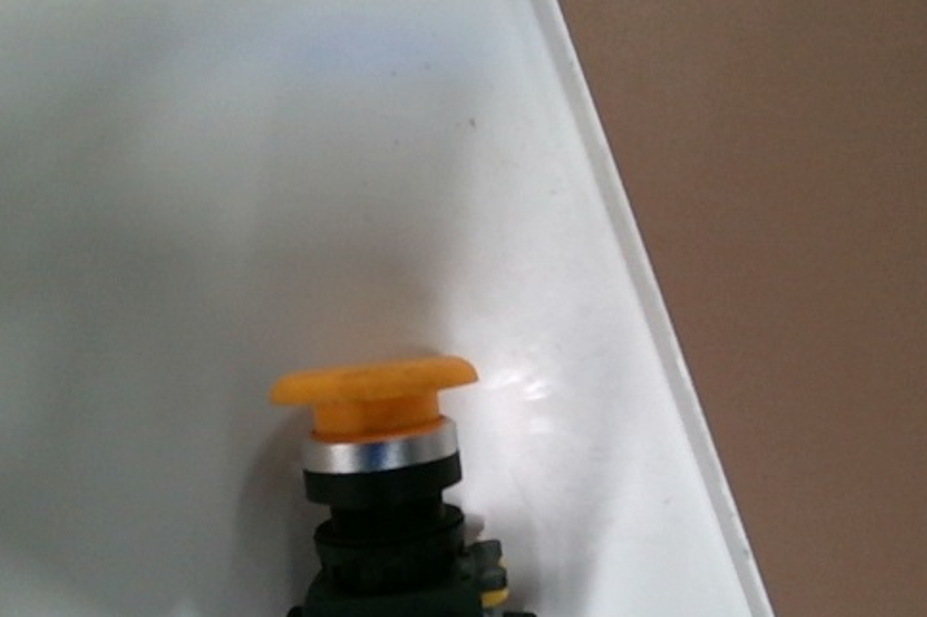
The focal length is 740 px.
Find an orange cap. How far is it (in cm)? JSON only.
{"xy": [361, 401], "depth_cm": 13.2}
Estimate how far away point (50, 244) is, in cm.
15.1
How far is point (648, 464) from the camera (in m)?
0.165
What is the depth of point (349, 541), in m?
0.133
